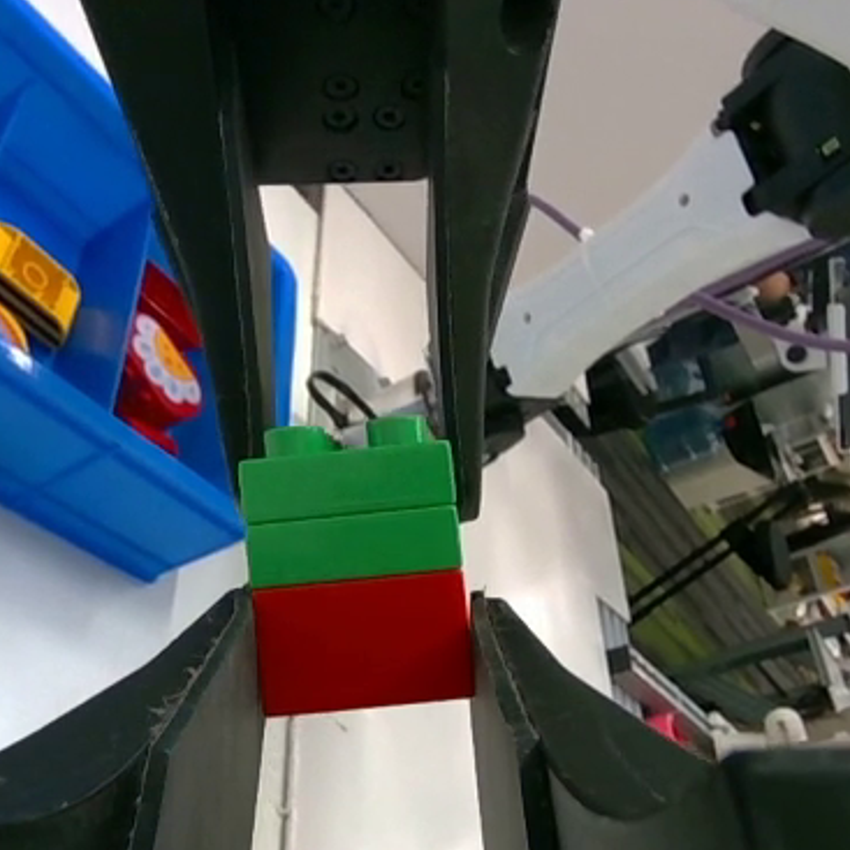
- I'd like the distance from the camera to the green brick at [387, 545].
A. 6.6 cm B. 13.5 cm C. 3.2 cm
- B
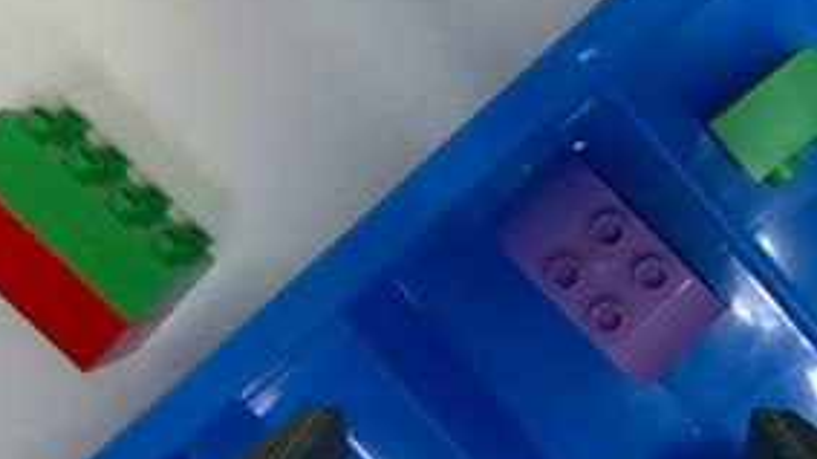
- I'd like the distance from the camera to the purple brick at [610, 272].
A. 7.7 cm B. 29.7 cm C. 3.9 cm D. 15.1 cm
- B
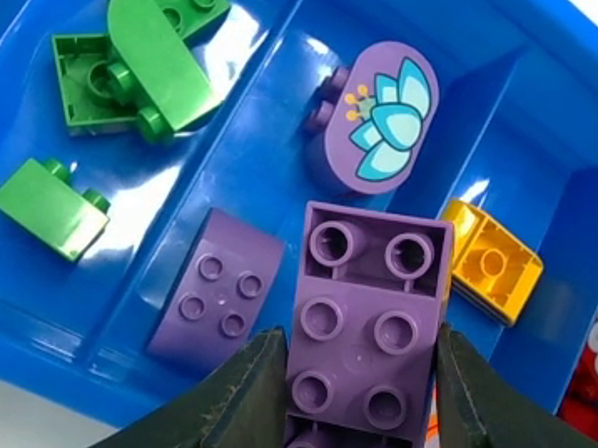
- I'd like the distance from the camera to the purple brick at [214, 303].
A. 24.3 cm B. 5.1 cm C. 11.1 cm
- A
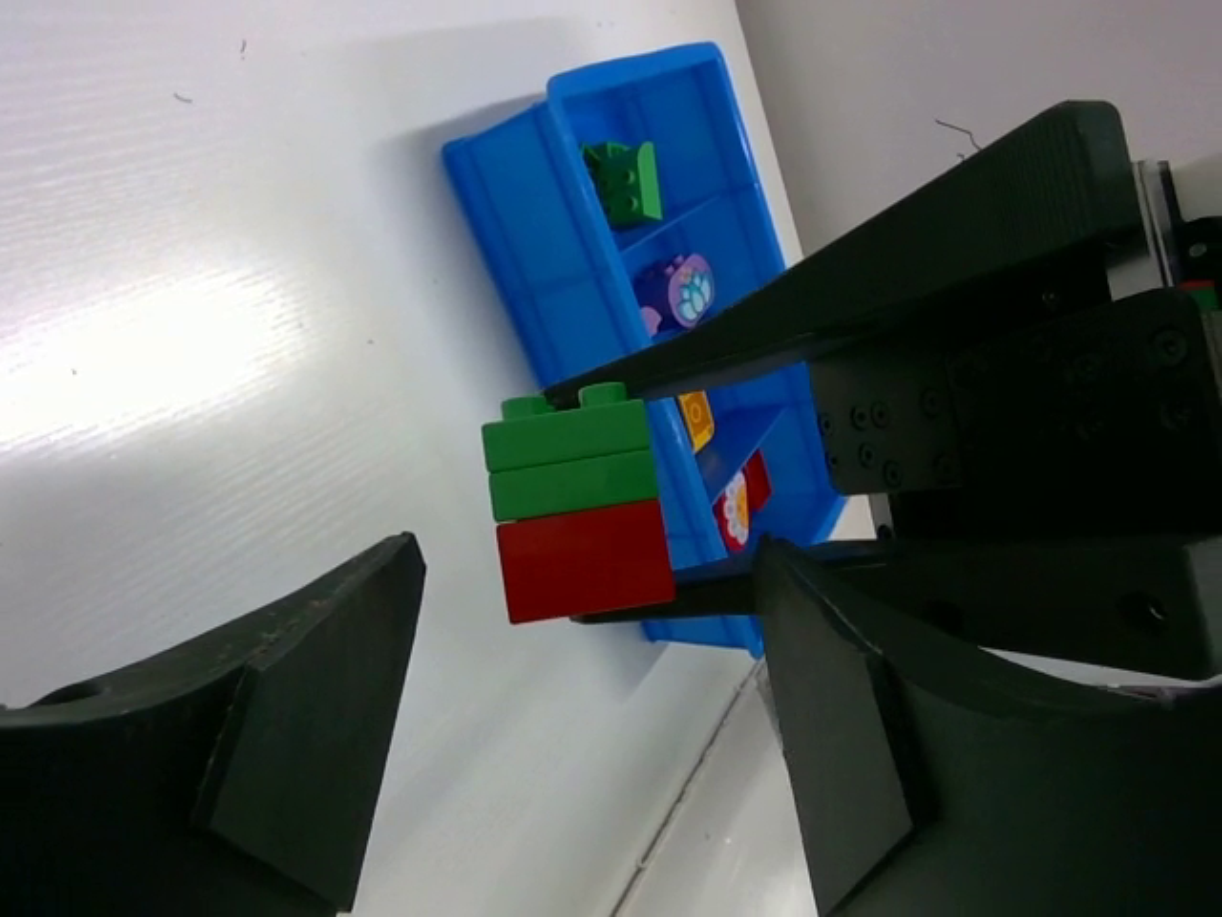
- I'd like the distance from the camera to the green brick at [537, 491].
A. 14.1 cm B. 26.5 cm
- A
